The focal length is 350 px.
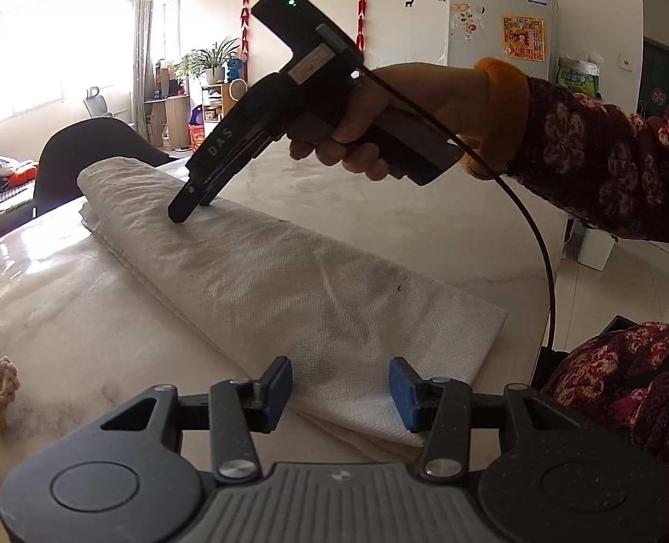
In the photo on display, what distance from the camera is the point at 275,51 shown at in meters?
2.764

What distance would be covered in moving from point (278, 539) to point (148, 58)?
219.19 inches

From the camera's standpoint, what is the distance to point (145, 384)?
0.160m

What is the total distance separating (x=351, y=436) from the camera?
0.141 metres

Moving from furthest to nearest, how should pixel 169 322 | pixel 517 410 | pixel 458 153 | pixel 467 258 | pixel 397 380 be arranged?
pixel 467 258 → pixel 458 153 → pixel 169 322 → pixel 397 380 → pixel 517 410

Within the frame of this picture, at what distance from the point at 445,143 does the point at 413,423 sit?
192 millimetres

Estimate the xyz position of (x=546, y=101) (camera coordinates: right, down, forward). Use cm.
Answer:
(15.6, -12.7, 20.3)

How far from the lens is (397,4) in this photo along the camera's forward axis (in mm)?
1941

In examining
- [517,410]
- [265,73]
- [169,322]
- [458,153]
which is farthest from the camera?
[265,73]

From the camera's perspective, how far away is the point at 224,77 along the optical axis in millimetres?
3125

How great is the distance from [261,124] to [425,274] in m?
0.155

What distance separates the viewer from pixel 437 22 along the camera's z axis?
185.5 centimetres

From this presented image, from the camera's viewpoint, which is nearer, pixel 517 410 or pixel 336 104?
pixel 517 410

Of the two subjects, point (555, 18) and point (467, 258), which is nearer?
point (467, 258)

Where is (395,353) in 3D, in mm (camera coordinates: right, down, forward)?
(31, 42, 174)

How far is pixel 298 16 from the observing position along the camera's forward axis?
0.576ft

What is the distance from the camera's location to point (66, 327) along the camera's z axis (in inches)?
7.62

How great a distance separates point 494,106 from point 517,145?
3.5 cm

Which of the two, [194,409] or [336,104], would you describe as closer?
[194,409]

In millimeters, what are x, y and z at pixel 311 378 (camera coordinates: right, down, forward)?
(-11, 51, 160)

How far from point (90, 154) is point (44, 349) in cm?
103.7

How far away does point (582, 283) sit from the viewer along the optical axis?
4.697ft

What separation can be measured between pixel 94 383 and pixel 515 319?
0.260 m
